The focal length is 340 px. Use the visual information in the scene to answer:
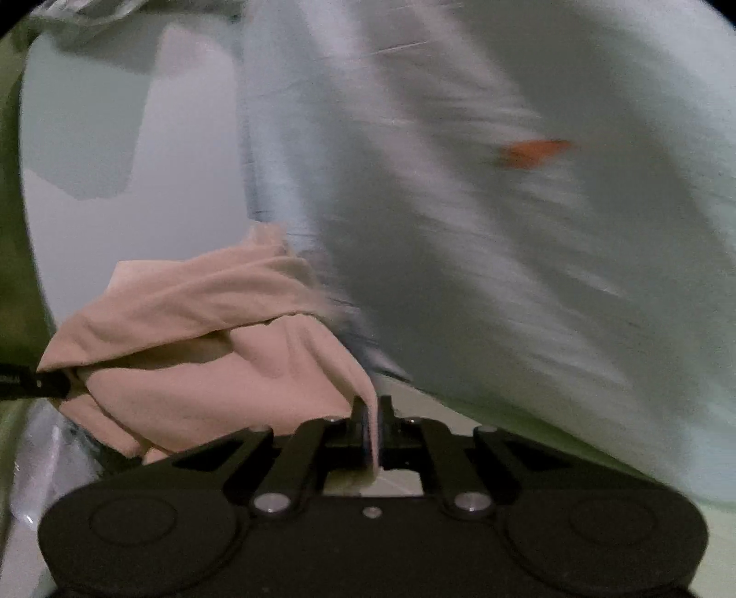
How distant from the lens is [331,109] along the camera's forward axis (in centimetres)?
39.6

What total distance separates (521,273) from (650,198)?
147 mm

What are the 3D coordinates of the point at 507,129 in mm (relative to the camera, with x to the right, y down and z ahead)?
(122, -173, 266)

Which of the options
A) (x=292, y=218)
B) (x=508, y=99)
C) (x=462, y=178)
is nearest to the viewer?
(x=508, y=99)

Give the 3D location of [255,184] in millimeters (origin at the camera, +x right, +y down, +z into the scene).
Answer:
(-214, -234, 550)

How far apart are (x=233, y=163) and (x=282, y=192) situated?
0.381 feet

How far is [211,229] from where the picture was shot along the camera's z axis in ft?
1.68

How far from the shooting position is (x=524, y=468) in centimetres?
6.4

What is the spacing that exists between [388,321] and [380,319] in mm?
14

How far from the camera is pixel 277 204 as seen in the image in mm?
547

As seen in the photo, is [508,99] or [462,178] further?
[462,178]

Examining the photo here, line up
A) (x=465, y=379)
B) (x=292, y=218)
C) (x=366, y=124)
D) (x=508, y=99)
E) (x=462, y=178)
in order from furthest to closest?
1. (x=292, y=218)
2. (x=465, y=379)
3. (x=366, y=124)
4. (x=462, y=178)
5. (x=508, y=99)

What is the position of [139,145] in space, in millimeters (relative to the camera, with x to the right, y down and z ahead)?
(-391, -283, 412)

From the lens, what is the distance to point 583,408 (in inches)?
12.46

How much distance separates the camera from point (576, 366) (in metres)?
0.30

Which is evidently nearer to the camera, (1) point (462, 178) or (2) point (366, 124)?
(1) point (462, 178)

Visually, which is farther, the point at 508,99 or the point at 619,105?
the point at 508,99

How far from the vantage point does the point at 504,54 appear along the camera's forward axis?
9.17 inches

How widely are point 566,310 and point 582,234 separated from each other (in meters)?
0.07

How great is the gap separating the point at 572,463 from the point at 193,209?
0.58 m

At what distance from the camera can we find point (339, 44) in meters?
0.34

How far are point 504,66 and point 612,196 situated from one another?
154 mm

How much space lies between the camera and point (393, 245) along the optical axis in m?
0.40
